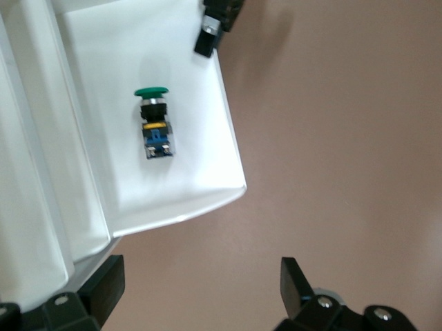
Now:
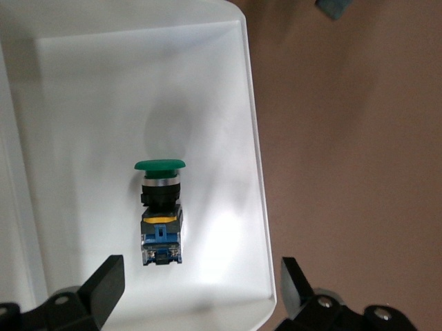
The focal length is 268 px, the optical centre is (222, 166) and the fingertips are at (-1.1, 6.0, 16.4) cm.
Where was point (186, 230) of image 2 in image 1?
[175, 140]
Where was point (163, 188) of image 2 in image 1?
[154, 105]
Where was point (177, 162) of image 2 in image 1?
[162, 88]
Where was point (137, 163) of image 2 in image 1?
[136, 91]
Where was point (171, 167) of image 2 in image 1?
[158, 90]
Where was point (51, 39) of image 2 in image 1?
[74, 12]
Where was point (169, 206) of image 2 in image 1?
[160, 117]
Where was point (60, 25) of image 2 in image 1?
[80, 1]
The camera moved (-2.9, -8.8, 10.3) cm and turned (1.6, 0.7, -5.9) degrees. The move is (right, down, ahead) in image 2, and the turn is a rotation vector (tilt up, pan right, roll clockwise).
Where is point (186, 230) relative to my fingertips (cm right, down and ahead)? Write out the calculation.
In image 1: (175, 140)
Lens distortion: small
Corrected for the turn = (175, 140) rotated by (-1.6, -0.7, 5.9) degrees = (174, 143)
Parallax in y = 143 - 230 = -87 px
Pixels from centre = 143 - 166 = -23 px
Depth = (focal length · move down - pixels from centre · move ahead) / parallax = (268 · (-8.8) - (-23) · 10.3) / (-87) = (-2358.4 - (-236.9)) / (-87) = -2121.5 / (-87) = 24.4 cm
Right of the camera = (x - centre x) · depth / focal length = (186 - 222) · 24.4 / 268 = -3.3 cm
Down from the camera = (y - centre y) · depth / focal length = (230 - 166) · 24.4 / 268 = 5.8 cm
From the fingertips = (right, down, depth) - fingertips = (-3.3, 5.8, 24.4) - (-1.1, 6.0, 16.4) = (-2.2, -0.2, 8.0) cm
Between the fingers? no
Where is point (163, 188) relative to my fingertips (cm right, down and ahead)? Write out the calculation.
In image 1: (154, 105)
Lens distortion: small
Corrected for the turn = (154, 105) rotated by (-1.6, -0.7, 5.9) degrees = (157, 106)
Parallax in y = 106 - 188 = -82 px
Pixels from centre = 106 - 166 = -60 px
Depth = (focal length · move down - pixels from centre · move ahead) / parallax = (268 · (-8.8) - (-60) · 10.3) / (-82) = (-2358.4 - (-618)) / (-82) = -1740.4 / (-82) = 21.2 cm
Right of the camera = (x - centre x) · depth / focal length = (163 - 222) · 21.2 / 268 = -4.7 cm
Down from the camera = (y - centre y) · depth / focal length = (188 - 166) · 21.2 / 268 = 1.7 cm
From the fingertips = (right, down, depth) - fingertips = (-4.7, 1.7, 21.2) - (-1.1, 6.0, 16.4) = (-3.6, -4.3, 4.8) cm
Between the fingers? no
